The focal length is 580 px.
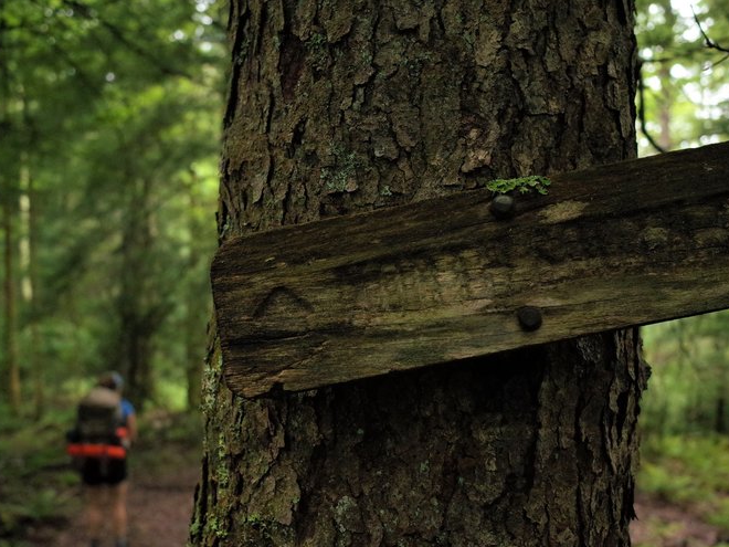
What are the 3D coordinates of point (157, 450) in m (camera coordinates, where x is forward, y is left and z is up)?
(10.49, 3.76, -3.21)

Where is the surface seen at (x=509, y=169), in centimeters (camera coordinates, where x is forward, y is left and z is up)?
(123, -31, 22)

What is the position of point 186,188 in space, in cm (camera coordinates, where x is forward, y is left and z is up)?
(1113, 338, 160)

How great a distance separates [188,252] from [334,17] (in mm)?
11172

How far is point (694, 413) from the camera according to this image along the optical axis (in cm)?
1210

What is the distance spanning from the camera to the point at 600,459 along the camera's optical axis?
4.03 feet

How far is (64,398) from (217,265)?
18.0 metres

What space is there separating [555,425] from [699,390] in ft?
38.4

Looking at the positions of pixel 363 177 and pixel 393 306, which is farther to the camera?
pixel 363 177

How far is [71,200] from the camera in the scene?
52.6ft

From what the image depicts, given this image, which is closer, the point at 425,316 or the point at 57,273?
the point at 425,316

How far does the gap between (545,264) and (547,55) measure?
51cm

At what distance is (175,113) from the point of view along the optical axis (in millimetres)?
10471

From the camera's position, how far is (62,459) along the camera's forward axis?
9.96 m

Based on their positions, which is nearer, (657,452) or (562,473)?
(562,473)

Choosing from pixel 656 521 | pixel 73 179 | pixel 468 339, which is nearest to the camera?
pixel 468 339

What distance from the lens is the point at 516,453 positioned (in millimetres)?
1173

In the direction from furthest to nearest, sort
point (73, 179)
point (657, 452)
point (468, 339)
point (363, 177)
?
point (73, 179) → point (657, 452) → point (363, 177) → point (468, 339)

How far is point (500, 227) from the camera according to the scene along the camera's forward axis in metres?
1.07

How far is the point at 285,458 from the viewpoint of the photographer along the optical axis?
126 centimetres

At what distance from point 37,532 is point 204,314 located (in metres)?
4.66

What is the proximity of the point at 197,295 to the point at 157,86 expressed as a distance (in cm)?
390

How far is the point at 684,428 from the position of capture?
11957mm
